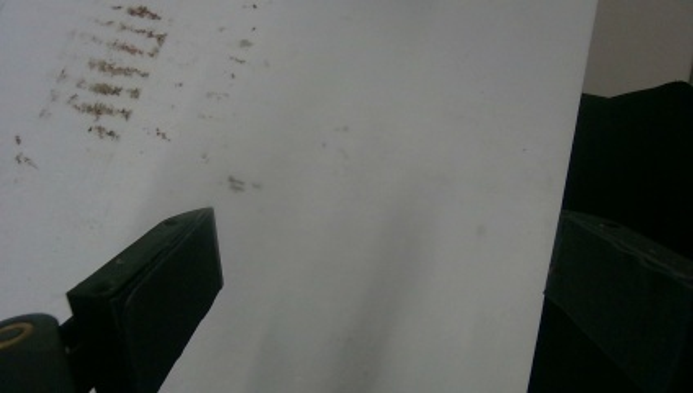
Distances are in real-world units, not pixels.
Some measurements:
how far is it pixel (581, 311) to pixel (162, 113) Approximately 18.6 centimeters.
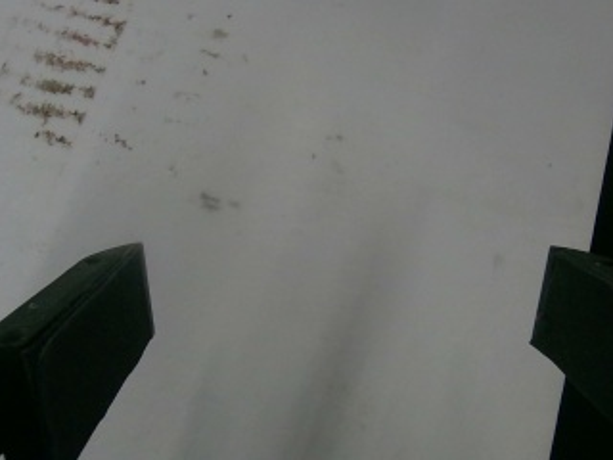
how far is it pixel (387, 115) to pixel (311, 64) Approximately 4.1 centimeters.
